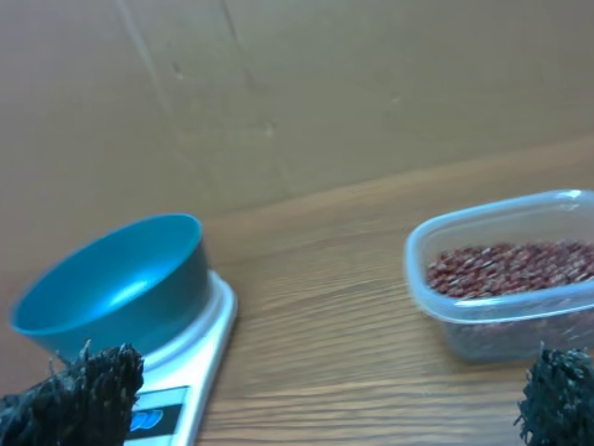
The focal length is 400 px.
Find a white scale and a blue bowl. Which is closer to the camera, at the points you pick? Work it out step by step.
White scale: at (181, 366), depth ≈ 33.8 cm
Blue bowl: at (87, 292), depth ≈ 40.9 cm
Depths: 33.8 < 40.9
Closer: white scale
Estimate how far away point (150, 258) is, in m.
0.439
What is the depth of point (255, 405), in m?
0.314
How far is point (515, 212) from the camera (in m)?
0.328
